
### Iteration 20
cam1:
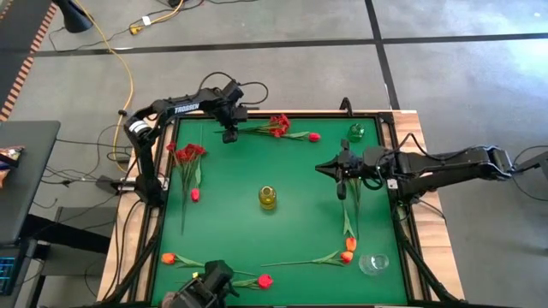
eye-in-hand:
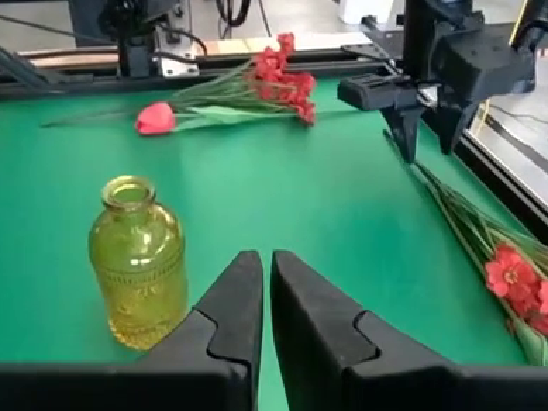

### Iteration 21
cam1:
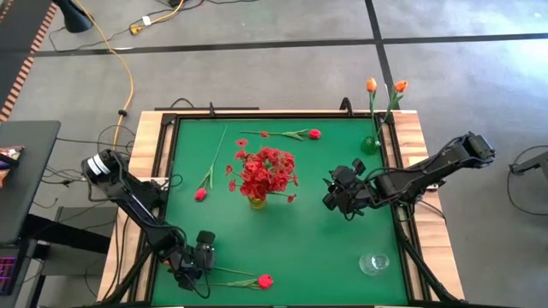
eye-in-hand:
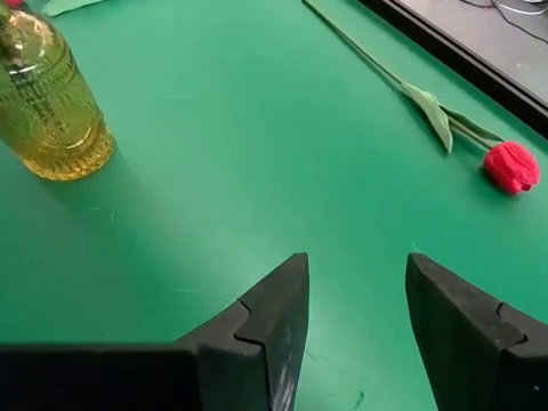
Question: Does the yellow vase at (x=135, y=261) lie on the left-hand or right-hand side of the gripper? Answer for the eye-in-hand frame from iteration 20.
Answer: Left.

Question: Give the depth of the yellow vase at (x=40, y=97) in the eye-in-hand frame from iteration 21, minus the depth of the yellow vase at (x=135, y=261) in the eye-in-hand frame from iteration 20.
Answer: -6.8cm.

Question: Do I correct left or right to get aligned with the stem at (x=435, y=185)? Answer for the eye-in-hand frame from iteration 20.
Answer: Right.

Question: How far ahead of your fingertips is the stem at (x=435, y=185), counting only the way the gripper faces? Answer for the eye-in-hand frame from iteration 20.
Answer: Approx. 36.4cm.

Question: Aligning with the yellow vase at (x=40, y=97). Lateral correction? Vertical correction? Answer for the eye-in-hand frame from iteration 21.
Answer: 18.3cm to the left and 4.1cm up.

